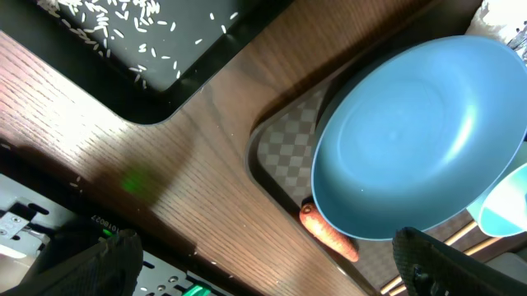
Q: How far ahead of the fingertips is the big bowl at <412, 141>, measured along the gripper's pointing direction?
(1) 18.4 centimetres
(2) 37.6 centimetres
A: 1
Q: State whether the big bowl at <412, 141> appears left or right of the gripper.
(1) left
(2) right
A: 2
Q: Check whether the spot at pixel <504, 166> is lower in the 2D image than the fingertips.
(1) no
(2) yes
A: 1
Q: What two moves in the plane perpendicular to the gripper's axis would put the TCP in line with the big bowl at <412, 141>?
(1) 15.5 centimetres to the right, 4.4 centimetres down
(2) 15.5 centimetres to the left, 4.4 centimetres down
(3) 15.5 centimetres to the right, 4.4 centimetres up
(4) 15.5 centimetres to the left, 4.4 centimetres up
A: 1
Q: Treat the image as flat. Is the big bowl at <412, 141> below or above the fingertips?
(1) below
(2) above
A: 2
